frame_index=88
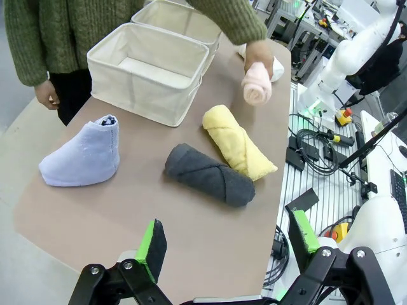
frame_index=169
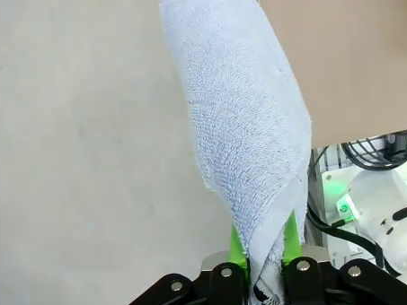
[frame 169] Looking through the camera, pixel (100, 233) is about 167.4 cm away.
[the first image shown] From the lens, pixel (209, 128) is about 59.1 cm away.
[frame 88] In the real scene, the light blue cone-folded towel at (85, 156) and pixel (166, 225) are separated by 22.5 cm, point to point.
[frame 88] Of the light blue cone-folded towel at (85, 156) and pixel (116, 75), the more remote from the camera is pixel (116, 75).
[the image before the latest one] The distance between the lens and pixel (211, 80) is 75.3 cm.
